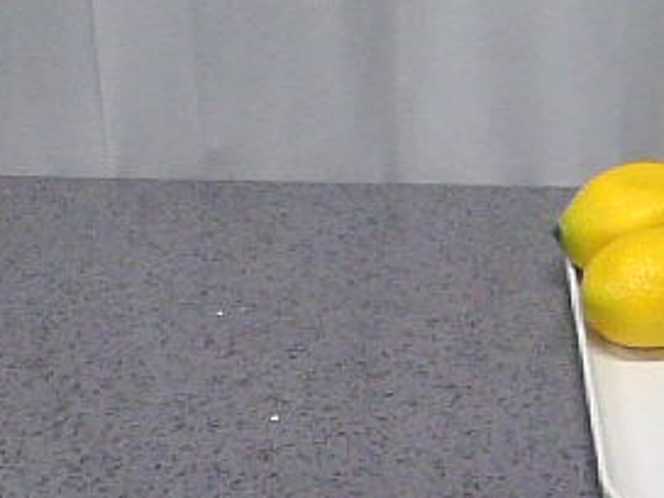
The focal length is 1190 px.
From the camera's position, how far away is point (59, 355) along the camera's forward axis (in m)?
0.58

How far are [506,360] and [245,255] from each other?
0.593ft

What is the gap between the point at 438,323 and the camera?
60.1 cm

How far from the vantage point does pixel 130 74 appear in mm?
757

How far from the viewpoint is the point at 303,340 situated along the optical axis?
58.8 centimetres

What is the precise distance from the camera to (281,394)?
0.54 meters

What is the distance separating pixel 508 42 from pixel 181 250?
0.769 ft

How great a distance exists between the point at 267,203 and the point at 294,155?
43mm

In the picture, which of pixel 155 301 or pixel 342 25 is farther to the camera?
pixel 342 25

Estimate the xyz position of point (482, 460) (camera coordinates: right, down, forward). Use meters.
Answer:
(0.062, 0.087, 0.489)

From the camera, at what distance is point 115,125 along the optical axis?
30.45 inches

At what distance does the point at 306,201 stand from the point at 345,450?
278 mm

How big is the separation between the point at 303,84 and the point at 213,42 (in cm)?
6.0

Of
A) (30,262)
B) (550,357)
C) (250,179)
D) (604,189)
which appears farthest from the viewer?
(250,179)

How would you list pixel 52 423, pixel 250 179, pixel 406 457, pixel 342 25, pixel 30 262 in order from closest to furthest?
1. pixel 406 457
2. pixel 52 423
3. pixel 30 262
4. pixel 342 25
5. pixel 250 179

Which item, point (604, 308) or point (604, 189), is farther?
point (604, 189)

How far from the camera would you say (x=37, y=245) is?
0.70 metres

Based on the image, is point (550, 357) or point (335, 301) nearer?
point (550, 357)

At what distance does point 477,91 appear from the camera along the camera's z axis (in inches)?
29.36

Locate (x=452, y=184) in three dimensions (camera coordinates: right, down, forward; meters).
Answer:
(0.078, -0.042, 0.773)

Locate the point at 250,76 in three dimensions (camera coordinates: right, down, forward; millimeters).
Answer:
(-50, -106, 752)

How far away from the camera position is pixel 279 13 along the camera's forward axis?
0.73 m

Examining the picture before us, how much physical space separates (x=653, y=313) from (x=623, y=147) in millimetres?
238
